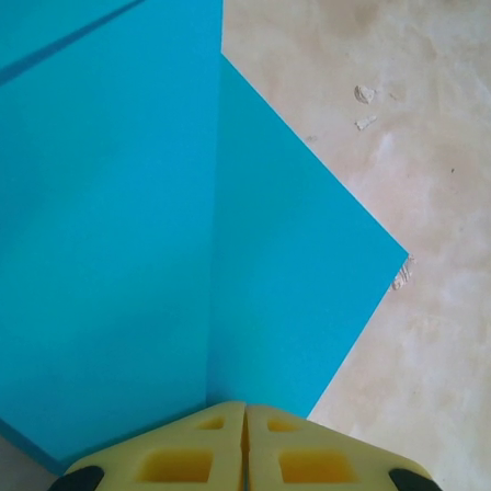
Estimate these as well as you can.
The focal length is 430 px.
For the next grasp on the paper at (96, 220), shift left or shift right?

I'd say left.

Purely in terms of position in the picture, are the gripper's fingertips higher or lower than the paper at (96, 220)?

The gripper's fingertips are lower in the picture.

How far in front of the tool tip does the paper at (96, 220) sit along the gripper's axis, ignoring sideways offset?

I'd say 0.8 centimetres.

